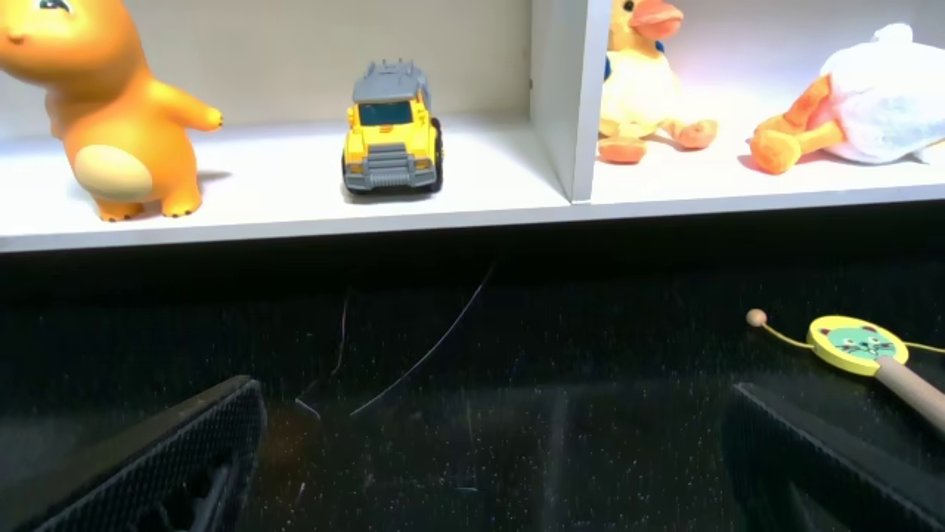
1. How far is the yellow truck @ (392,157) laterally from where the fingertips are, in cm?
I'd say 5.5cm left.
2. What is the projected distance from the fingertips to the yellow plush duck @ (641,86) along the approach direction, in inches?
I'd say 12.4in.
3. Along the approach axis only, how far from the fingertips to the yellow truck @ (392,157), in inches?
8.3in along the approach axis.
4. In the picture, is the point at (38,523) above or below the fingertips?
The point at (38,523) appears below the fingertips in the picture.
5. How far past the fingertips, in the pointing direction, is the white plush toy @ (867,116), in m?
Close to 0.255m.
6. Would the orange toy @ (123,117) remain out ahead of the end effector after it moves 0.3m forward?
no
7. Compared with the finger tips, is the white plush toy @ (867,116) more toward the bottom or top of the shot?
The white plush toy @ (867,116) is closer to the top edge than the finger tips.
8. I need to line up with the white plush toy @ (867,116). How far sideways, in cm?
Estimate: 23.9cm right.
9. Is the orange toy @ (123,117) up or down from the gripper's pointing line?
Move up.
